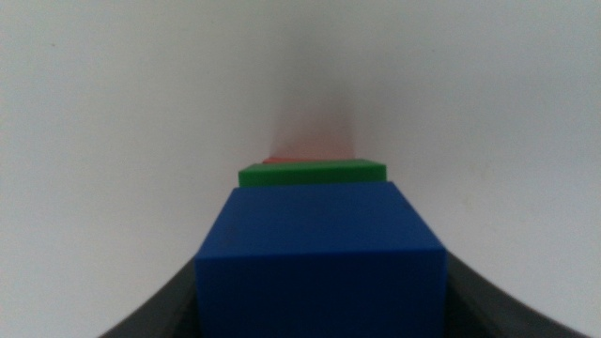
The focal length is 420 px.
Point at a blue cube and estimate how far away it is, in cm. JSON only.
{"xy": [320, 259], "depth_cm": 9.6}
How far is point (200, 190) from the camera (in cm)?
24.3
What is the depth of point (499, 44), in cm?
23.1
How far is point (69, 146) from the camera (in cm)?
24.5
